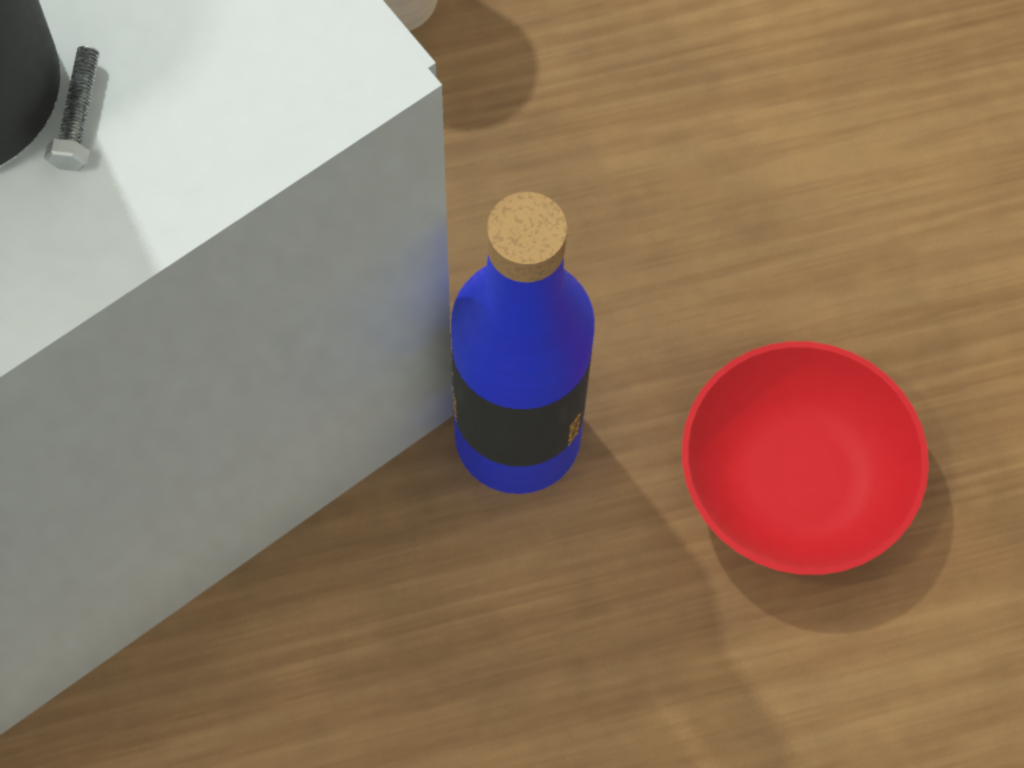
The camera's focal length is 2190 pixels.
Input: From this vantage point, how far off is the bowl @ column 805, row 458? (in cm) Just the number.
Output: 103.5
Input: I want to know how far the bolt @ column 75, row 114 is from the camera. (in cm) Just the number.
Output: 72.5
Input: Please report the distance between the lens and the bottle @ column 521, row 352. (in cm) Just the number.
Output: 88.4
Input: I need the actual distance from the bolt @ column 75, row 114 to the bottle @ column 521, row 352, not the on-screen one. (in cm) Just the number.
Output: 23.1
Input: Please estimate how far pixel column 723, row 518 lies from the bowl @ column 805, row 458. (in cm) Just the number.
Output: 5.5
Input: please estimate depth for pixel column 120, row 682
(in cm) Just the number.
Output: 99.6
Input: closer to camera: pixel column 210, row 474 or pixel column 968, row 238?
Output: pixel column 210, row 474
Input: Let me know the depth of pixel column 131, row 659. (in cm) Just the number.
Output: 100.0
